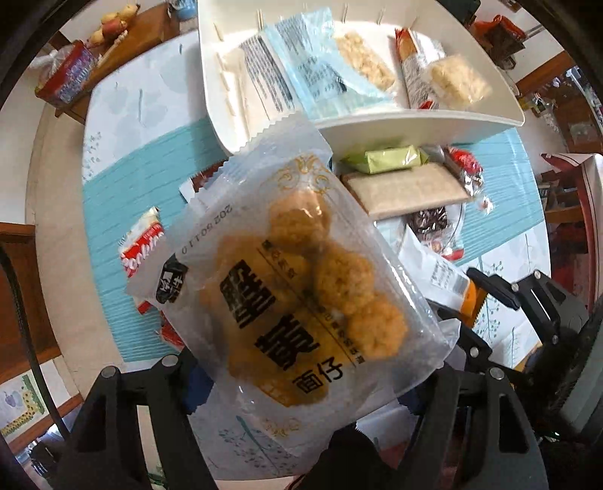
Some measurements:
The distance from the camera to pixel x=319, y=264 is 2.4 in.
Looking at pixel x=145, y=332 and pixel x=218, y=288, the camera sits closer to pixel x=218, y=288.
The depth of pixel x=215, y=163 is 7.6 in.
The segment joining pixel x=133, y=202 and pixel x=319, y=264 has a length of 8.7 in.
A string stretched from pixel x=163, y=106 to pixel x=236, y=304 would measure 10.1 in.
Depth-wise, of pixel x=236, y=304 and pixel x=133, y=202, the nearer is pixel x=236, y=304.
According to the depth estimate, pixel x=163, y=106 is 7.4 in from the camera.
